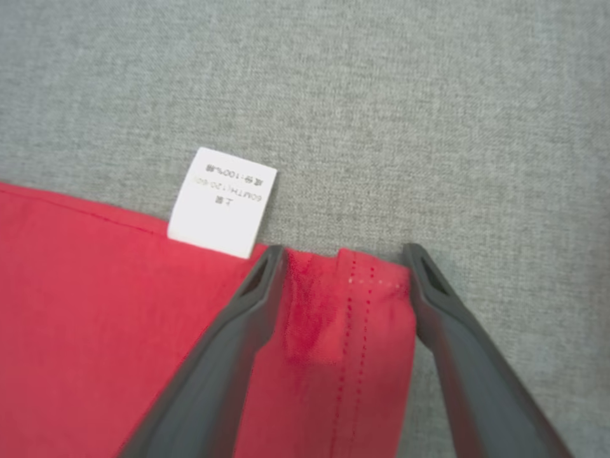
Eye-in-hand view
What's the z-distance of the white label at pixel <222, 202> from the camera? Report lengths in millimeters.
102 millimeters
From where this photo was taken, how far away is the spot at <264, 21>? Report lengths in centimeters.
11.5 centimeters
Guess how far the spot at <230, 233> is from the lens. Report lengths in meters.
0.101 meters
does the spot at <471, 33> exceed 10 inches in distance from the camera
nope
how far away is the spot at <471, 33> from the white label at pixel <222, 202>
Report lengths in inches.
4.1 inches
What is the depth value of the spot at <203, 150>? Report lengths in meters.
0.106 meters
